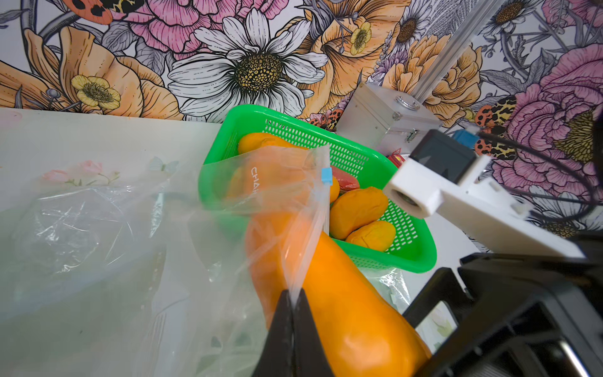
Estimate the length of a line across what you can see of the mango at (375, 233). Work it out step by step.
Physical size ~ 7.1 cm
Edge pixels: (357, 229), (394, 239)
Size in the image = sqrt((394 - 357)**2 + (239 - 229)**2) = 38 px
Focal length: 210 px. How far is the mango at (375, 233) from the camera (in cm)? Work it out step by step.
Distance = focal length * physical size / size in the image = 210 * 7.1 / 38 = 39.2 cm
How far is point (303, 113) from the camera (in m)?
0.593
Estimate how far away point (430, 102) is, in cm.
71.7
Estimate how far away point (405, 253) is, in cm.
36.4
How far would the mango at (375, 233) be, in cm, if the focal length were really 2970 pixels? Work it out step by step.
Distance = focal length * physical size / size in the image = 2970 * 7.1 / 38 = 554.9 cm
